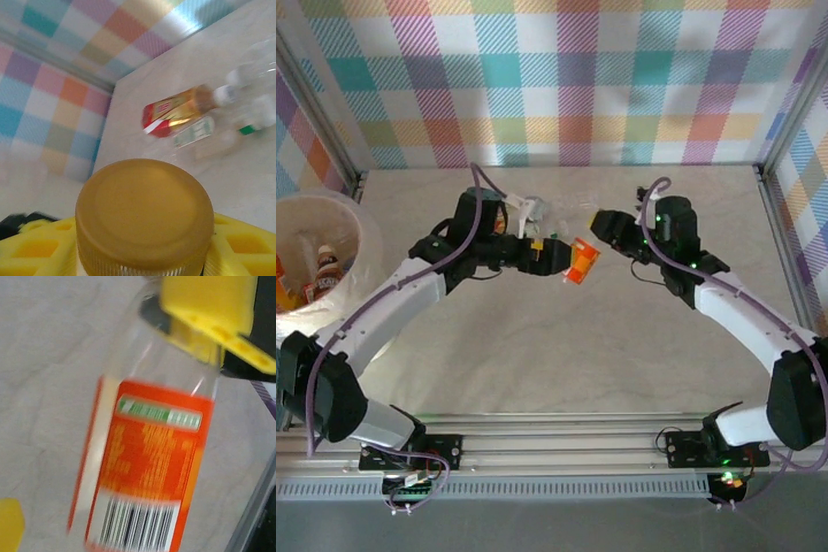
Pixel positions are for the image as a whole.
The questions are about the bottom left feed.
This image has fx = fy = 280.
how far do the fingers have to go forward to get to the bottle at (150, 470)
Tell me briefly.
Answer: Still 2.5 centimeters.
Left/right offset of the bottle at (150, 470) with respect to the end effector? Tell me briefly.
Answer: About 0.5 centimeters to the left, I think.
